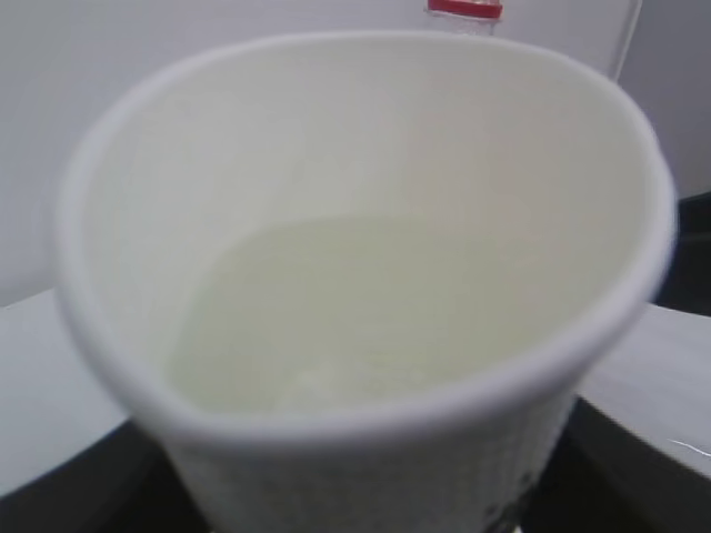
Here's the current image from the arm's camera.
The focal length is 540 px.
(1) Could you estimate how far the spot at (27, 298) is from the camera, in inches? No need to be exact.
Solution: 14 inches, roughly.
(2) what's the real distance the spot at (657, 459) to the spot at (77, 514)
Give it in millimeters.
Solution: 71 millimeters or so.
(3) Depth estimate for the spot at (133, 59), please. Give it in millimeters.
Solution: The camera is 369 millimeters from the spot at (133, 59).
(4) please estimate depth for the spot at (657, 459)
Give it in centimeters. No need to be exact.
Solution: Somewhere near 7 centimeters.
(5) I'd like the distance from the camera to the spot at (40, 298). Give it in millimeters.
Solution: I'd estimate 353 millimeters.
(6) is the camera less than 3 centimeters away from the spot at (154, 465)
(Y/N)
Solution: N
